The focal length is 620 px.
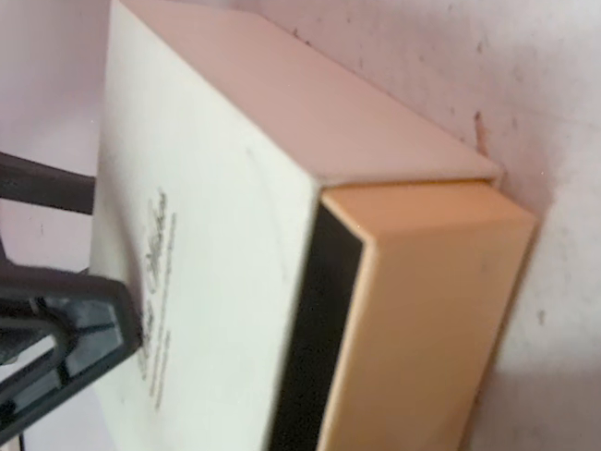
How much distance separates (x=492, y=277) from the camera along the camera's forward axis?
88 mm

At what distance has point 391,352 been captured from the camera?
0.085 m

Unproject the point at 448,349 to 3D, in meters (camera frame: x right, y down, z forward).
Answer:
(0.022, 0.017, 0.091)

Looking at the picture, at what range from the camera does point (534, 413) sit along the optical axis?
9.4 cm

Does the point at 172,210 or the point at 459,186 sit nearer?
the point at 459,186

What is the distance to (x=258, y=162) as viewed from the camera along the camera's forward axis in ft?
0.307

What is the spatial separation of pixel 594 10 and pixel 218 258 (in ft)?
0.226

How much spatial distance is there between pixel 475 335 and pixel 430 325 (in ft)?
0.036

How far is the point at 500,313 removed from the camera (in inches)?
3.67

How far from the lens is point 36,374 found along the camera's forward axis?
0.495 ft

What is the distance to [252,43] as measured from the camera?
13.1cm

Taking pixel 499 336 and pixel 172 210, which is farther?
pixel 172 210

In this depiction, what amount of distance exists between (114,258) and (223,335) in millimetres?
65

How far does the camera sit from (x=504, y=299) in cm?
9.2

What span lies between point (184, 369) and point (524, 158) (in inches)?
2.90

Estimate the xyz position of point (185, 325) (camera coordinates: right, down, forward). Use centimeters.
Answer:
(-2.0, 1.7, 12.4)

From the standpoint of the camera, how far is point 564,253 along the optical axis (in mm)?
85

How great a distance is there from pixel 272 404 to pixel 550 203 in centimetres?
4.9

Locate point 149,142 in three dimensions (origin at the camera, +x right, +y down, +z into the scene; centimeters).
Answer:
(-3.0, -1.7, 13.8)

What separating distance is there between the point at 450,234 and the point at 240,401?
4.5 centimetres
